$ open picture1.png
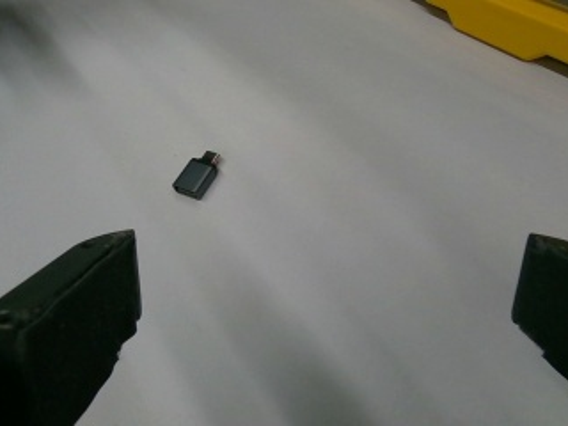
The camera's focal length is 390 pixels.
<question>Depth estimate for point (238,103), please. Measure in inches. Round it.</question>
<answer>9 inches.</answer>
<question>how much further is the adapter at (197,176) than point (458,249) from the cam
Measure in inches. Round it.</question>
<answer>1 inch.</answer>
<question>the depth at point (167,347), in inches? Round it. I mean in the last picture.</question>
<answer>6 inches.</answer>
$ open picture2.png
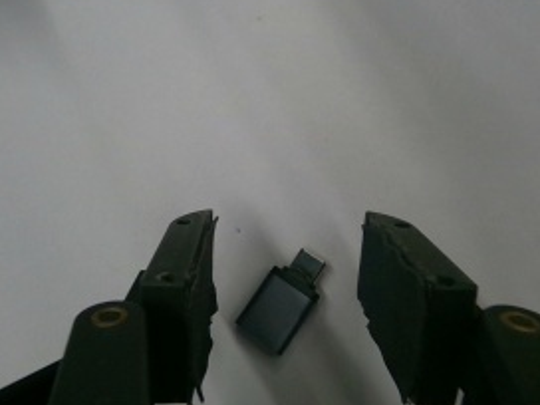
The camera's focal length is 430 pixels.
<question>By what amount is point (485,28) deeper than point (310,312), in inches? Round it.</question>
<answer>1 inch.</answer>
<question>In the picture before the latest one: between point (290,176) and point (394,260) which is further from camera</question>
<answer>Point (290,176).</answer>
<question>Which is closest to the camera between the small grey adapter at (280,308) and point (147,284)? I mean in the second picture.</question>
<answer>Point (147,284).</answer>
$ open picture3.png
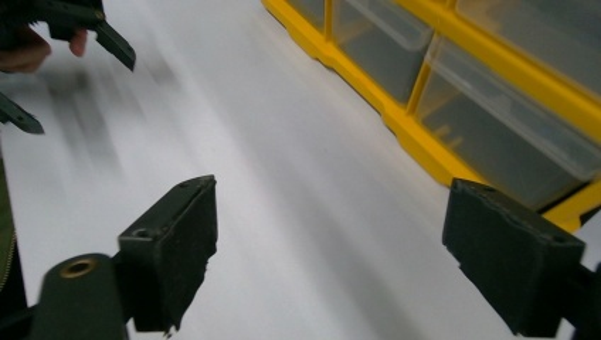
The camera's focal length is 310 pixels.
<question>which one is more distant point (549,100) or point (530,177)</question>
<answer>Point (530,177).</answer>
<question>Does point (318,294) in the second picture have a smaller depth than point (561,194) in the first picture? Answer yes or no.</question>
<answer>Yes.</answer>
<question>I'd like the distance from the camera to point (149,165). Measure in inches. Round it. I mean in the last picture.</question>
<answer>11 inches.</answer>
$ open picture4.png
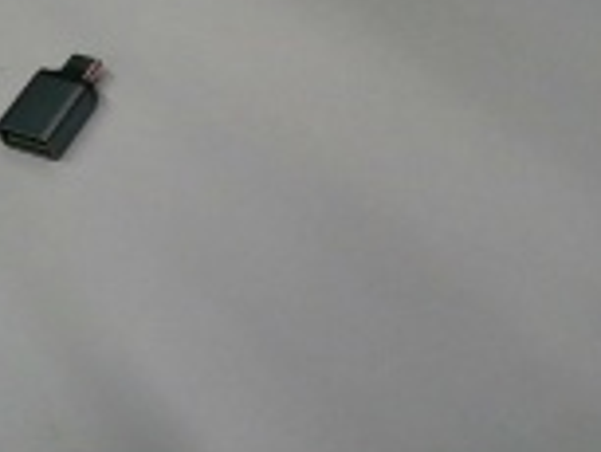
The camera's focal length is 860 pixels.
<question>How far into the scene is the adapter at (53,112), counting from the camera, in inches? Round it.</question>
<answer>7 inches.</answer>
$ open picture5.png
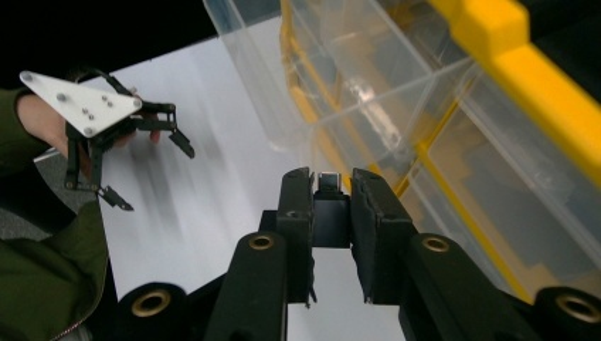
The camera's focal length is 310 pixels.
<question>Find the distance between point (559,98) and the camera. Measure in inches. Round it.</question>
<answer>4 inches.</answer>
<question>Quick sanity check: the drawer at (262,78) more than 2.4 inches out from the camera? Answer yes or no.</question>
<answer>Yes.</answer>
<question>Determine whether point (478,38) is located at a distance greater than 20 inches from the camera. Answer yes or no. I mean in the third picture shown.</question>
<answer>No.</answer>
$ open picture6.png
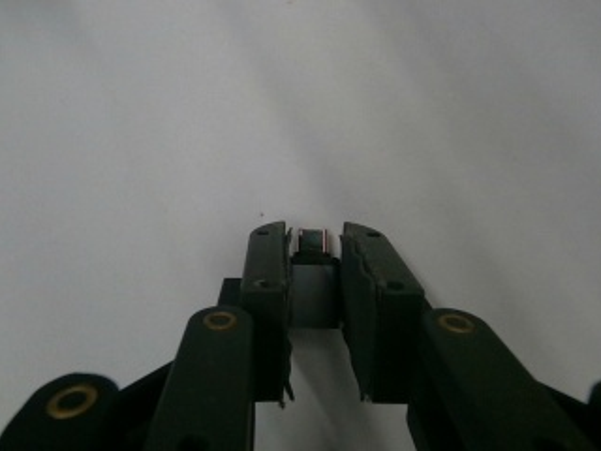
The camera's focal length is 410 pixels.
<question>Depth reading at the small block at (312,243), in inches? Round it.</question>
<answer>4 inches.</answer>
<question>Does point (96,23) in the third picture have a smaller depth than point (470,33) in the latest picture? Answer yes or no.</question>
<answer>No.</answer>
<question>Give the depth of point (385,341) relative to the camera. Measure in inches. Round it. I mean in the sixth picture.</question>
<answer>3 inches.</answer>
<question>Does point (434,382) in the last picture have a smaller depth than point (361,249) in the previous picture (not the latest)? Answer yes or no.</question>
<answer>Yes.</answer>
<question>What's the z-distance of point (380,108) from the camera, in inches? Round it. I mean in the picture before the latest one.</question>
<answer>6 inches.</answer>
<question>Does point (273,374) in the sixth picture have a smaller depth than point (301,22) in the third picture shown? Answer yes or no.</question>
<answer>Yes.</answer>
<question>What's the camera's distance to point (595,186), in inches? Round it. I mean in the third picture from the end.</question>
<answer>7 inches.</answer>
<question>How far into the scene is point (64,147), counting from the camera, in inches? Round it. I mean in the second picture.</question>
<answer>5 inches.</answer>
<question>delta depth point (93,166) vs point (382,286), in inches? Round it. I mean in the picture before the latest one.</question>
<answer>10 inches.</answer>
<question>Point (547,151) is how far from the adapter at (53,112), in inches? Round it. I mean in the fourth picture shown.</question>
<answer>4 inches.</answer>
